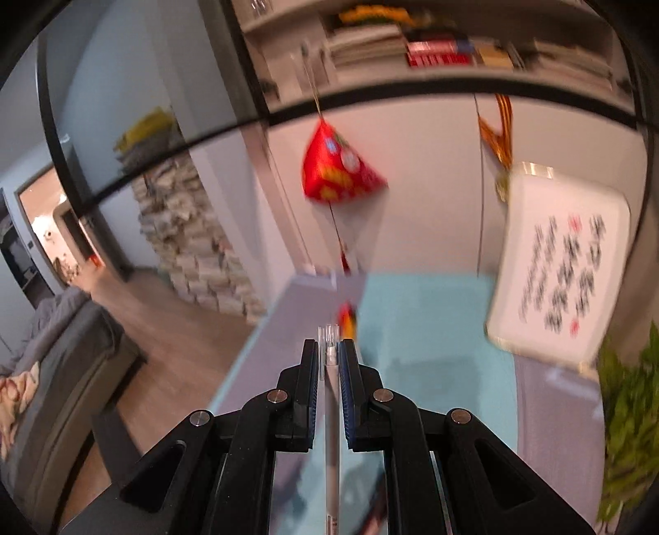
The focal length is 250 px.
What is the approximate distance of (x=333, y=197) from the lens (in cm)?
50.2

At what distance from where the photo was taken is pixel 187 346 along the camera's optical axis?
49.24 inches

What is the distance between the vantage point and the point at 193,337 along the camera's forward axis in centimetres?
129.6

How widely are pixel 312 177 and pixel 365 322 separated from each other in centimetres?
29.1

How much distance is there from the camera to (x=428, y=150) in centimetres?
46.9

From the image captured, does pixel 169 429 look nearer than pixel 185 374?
Yes

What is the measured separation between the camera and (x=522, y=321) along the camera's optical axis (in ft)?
0.874

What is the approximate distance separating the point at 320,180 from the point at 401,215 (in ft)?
0.809

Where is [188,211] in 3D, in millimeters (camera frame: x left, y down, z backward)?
(603, -304, -957)

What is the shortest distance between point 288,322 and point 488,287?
364 mm

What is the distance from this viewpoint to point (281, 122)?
0.563 m

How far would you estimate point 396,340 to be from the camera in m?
0.364

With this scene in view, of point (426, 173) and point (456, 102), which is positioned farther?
point (426, 173)

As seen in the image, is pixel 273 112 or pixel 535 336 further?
pixel 273 112

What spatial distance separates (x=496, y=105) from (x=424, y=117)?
167 millimetres

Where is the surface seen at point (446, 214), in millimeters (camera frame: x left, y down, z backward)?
(-287, -162, -552)

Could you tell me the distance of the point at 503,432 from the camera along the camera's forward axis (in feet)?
0.678
